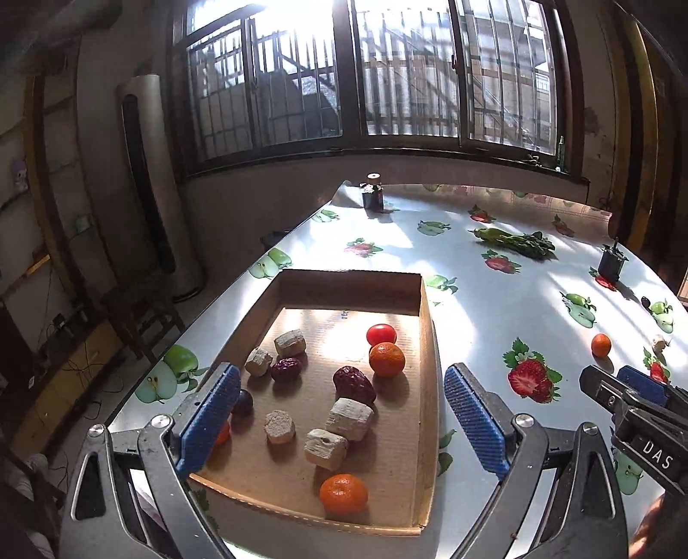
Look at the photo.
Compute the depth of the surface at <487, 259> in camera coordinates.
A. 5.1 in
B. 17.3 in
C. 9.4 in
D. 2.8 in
B
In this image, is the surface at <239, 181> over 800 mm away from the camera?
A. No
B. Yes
B
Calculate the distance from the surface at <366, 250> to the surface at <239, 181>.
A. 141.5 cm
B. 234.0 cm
A
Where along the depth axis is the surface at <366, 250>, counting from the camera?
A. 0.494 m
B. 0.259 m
A
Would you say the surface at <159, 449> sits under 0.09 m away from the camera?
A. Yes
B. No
A
